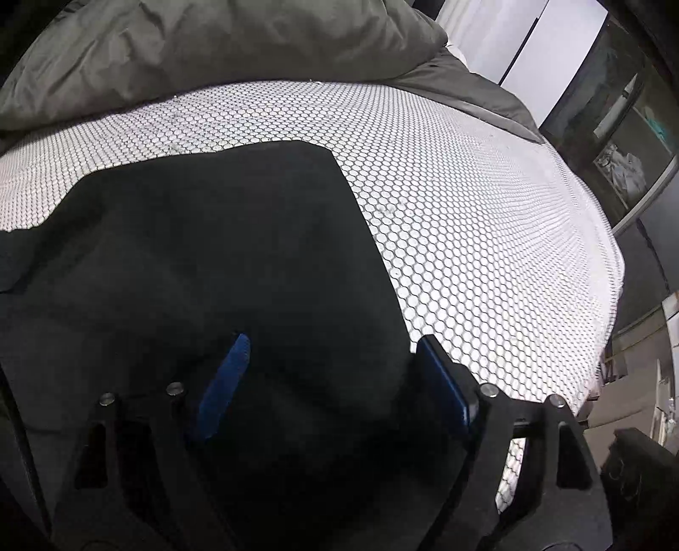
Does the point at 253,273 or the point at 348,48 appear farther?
the point at 348,48

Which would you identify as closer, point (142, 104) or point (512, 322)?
point (512, 322)

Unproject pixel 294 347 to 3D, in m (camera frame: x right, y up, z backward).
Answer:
(-0.020, -0.042, -0.132)

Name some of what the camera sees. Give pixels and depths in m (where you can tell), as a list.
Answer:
- honeycomb-patterned bed cover (467, 221): 0.257 m
- rumpled grey duvet (212, 55)
- dark glass-fronted cabinet (620, 127)

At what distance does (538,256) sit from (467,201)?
129 millimetres

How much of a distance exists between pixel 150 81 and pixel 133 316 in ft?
1.18

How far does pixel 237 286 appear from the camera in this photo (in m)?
0.14

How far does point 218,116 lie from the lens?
260 millimetres

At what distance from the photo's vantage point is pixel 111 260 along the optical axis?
117 mm

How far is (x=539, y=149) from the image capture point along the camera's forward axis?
0.52 m

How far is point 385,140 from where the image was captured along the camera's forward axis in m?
0.30

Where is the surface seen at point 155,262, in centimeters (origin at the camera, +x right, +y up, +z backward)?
(-10.4, 0.3, -12.9)

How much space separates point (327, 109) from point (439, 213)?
208 millimetres

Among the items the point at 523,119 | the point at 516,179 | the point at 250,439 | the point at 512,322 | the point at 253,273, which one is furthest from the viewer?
the point at 523,119

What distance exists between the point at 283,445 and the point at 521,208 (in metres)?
0.42

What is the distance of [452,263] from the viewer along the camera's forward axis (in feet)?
0.72

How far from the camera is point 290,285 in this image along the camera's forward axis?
0.15 meters

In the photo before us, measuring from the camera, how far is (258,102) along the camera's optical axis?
0.948 feet
